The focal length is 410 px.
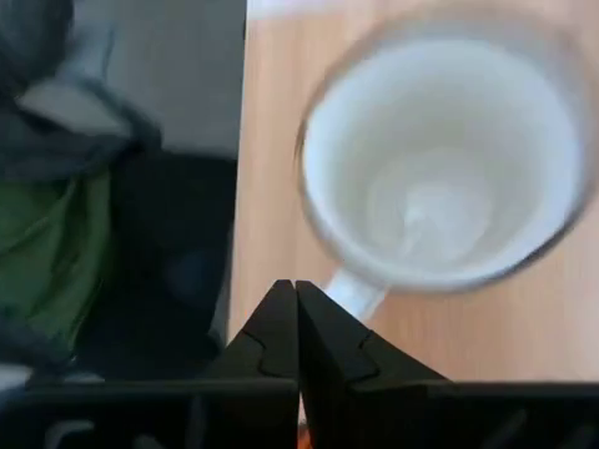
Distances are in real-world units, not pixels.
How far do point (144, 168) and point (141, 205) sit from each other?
69mm

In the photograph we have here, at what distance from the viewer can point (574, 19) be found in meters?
0.379

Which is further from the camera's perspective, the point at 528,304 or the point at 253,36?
the point at 528,304

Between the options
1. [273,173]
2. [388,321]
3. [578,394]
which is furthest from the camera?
[273,173]

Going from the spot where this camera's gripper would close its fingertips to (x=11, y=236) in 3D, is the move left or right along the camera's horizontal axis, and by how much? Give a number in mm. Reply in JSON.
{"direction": "left", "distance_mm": 385}

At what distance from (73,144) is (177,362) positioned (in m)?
0.403

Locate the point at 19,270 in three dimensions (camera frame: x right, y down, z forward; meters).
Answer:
(-0.389, 0.063, 0.521)

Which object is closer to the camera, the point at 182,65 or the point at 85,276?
the point at 85,276

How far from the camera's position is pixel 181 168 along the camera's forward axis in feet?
2.323

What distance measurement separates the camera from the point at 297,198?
265 mm

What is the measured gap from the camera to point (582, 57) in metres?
0.374

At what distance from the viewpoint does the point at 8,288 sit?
0.518 m

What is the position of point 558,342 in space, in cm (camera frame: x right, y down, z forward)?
(21.1, 9.7, 35.0)

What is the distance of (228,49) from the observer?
1206 mm

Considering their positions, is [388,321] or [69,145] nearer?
[388,321]

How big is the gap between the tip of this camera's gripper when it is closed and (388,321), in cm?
14.6

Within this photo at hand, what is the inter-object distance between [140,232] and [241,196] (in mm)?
483

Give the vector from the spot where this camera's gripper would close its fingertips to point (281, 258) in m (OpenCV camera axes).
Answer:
(-0.012, 0.003, 0.153)

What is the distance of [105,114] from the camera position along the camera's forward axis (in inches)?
27.61

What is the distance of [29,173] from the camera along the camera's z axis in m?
0.540

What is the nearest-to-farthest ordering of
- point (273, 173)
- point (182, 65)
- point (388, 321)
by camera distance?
point (388, 321), point (273, 173), point (182, 65)

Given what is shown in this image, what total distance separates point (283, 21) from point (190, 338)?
54.3cm

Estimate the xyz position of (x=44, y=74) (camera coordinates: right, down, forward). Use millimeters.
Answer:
(-400, -236, 592)

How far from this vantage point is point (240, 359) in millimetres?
63

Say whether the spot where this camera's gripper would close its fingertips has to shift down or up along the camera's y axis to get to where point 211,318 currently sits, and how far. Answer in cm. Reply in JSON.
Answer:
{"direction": "down", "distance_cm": 14.3}

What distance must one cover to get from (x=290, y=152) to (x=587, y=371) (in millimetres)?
296
